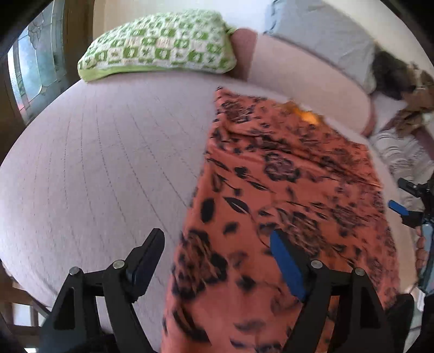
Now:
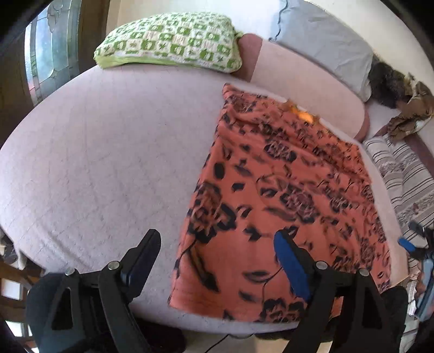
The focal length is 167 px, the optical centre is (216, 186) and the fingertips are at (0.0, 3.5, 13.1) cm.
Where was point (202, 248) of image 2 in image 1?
[189, 306]
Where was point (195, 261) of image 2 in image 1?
[183, 320]
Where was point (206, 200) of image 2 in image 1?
[191, 254]
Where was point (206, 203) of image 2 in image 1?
[192, 257]
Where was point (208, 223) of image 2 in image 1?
[195, 280]
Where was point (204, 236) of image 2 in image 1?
[192, 294]
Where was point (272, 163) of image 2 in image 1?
[273, 188]
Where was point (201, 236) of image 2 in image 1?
[188, 295]
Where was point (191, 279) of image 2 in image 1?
[180, 336]
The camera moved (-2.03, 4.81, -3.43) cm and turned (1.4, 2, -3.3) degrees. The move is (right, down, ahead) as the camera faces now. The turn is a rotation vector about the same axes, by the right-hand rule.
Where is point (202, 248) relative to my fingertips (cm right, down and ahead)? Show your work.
Match in image 1: (189, 306)
Lens distortion: too large to triangulate
Depth by eye ~ 14.8 cm
Right of the camera ~ -1.4 cm
Down from the camera ~ 5.8 cm
From the fingertips = (right, down, depth) - fingertips = (-1.4, 5.8, 14.8) - (0.0, 3.5, 13.1) = (-1.4, 2.3, 1.7) cm
Between the fingers? no
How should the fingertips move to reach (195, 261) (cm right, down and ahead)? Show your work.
Match in image 1: (183, 320)
Lens distortion: too large to triangulate
Depth by eye ~ 13.7 cm
Right of the camera ~ -1.9 cm
Down from the camera ~ 6.7 cm
From the fingertips = (right, down, depth) - fingertips = (-1.9, 6.7, 13.7) - (0.0, 3.5, 13.1) = (-1.9, 3.2, 0.6) cm
Between the fingers? no
